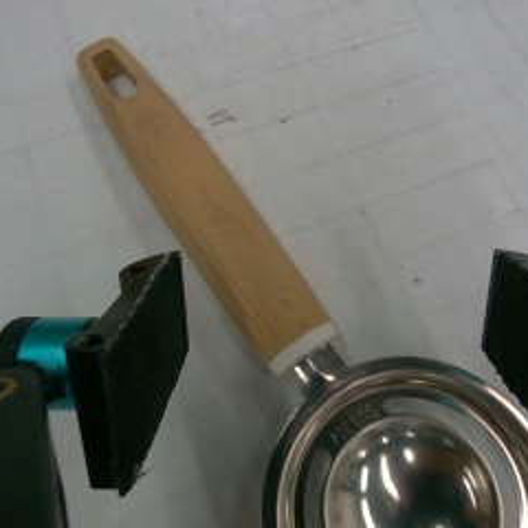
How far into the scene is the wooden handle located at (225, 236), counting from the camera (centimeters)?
12.7 cm
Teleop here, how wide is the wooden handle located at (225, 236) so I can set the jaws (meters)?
0.021 m
